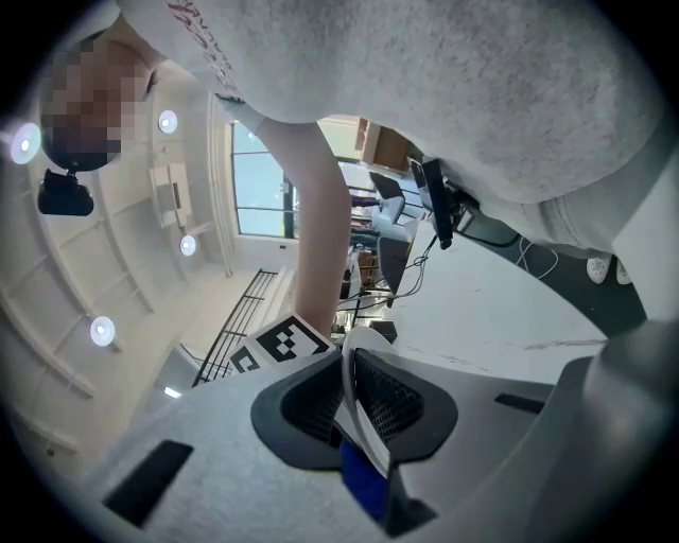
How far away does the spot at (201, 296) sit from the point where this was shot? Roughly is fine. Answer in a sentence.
The camera is 4.0 m from the spot at (201, 296).

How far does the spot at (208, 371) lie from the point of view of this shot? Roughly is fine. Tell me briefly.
2.6 m from the camera.

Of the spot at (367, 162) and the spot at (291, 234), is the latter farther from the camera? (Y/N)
Y

